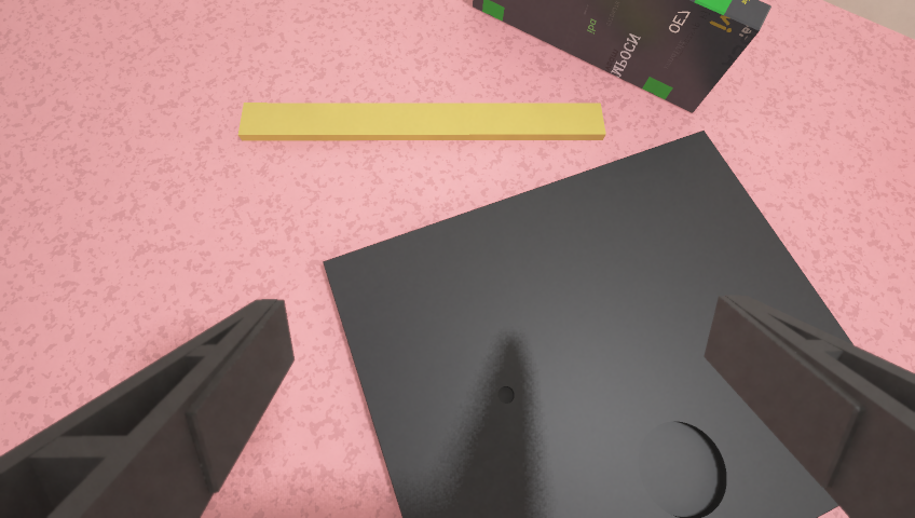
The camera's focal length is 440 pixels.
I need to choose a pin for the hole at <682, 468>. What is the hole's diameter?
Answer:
4 cm
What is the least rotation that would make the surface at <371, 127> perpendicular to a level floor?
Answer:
90°
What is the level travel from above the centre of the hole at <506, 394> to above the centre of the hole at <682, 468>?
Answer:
8 cm
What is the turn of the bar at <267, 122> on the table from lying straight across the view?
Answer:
2°
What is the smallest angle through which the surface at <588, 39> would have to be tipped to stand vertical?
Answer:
0°
